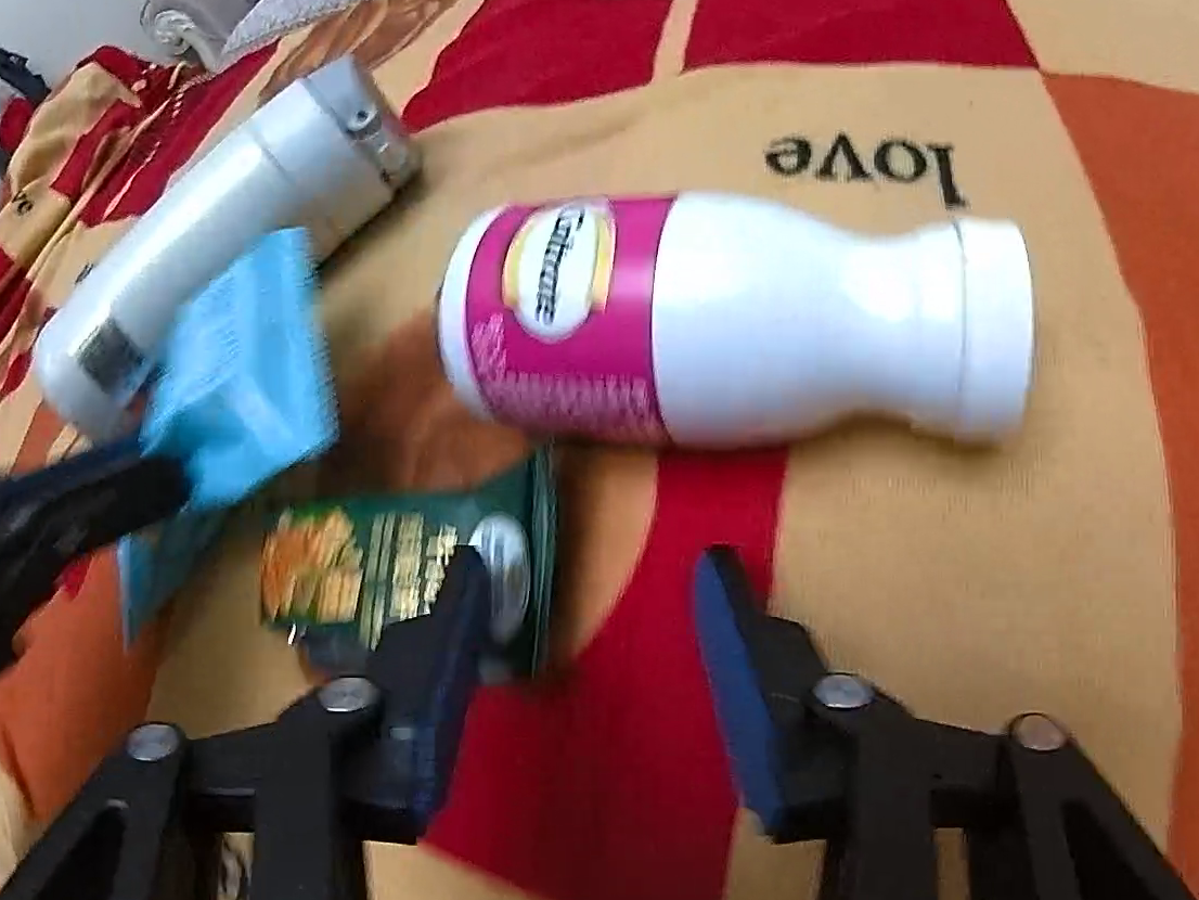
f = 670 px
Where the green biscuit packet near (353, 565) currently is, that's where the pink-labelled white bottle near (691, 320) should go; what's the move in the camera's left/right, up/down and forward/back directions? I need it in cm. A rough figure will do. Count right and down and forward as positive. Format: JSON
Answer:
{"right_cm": -7, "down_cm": 5, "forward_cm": 3}
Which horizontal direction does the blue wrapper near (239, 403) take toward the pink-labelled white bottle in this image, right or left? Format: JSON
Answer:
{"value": "right"}
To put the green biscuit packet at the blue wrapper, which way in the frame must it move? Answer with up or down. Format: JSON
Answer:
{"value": "up"}
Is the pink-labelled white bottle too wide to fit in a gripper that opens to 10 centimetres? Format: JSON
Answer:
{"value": false}
